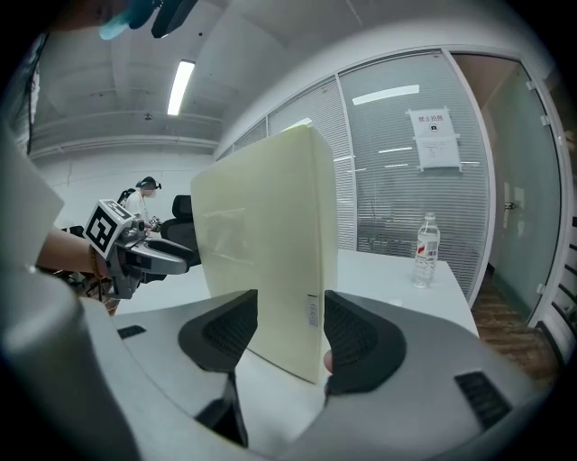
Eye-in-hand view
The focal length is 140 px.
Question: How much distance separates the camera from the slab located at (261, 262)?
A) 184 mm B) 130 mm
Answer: B)

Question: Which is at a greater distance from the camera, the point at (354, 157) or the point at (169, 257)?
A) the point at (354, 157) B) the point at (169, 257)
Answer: A)

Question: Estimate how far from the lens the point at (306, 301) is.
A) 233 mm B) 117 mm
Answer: B)

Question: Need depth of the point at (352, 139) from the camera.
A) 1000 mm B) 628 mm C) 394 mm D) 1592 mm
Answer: A)

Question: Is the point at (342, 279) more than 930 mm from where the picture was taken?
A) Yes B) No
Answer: B)

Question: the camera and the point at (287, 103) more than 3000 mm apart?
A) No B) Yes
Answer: A)

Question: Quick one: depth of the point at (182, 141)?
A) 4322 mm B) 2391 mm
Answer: B)

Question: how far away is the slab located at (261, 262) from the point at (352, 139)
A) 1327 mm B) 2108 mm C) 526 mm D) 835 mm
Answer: A)

